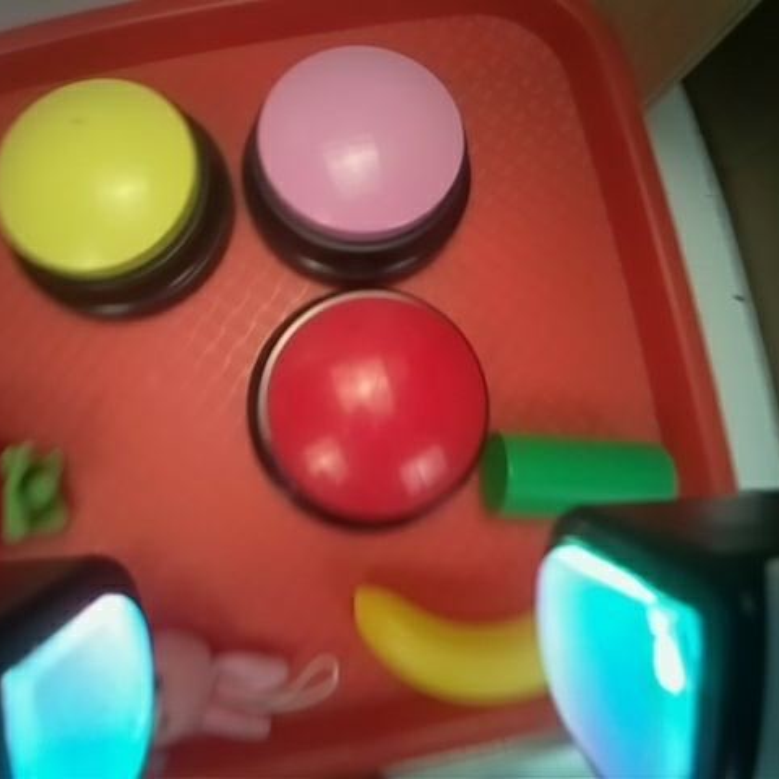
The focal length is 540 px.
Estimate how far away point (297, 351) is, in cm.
16.7
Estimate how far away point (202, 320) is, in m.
0.196
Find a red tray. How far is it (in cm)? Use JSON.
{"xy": [560, 276], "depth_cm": 20.6}
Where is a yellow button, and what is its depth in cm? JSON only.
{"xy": [94, 169], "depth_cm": 16.8}
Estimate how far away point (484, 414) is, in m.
0.170
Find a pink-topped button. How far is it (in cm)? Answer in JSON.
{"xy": [354, 161], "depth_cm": 17.1}
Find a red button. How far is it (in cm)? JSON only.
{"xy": [369, 390], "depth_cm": 16.1}
